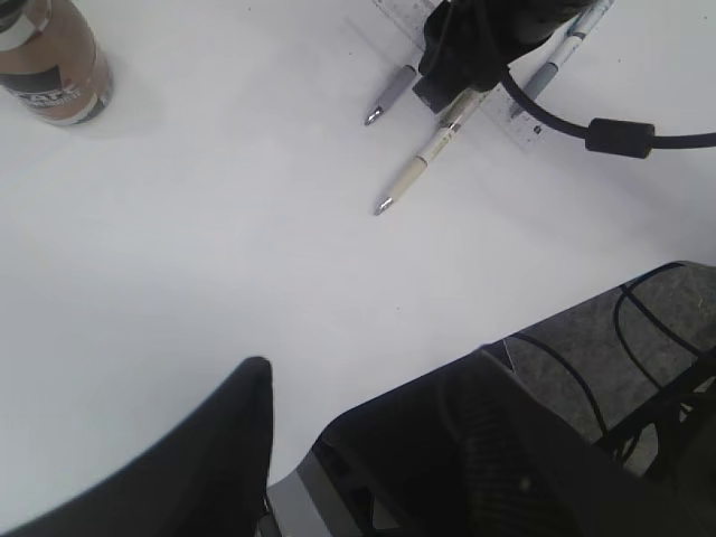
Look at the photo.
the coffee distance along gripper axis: 20.2 cm
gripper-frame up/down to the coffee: up: 5.6 cm
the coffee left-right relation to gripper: left
